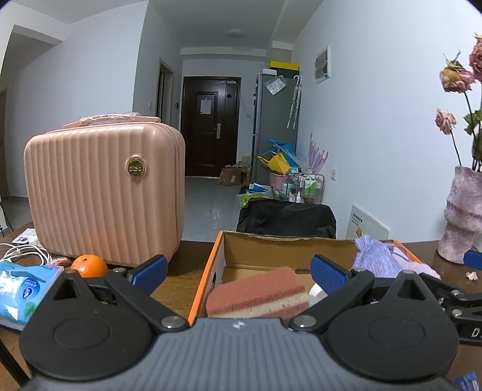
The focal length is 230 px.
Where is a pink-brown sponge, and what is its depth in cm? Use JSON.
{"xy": [275, 294], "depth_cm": 19.4}
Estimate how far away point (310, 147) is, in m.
2.237
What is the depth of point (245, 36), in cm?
307.3
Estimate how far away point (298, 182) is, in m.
1.863
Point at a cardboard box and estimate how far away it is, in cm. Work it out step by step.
Location: (231, 175)
Edge pixels: (233, 166), (233, 185)
Apparent span = 185 - 166 = 19 px
True span ≈ 33.8 cm
Depth = focal length × true span / apparent span = 230 × 33.8 / 19 = 409.2 cm
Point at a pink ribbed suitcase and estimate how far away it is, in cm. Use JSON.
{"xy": [106, 186], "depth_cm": 28.3}
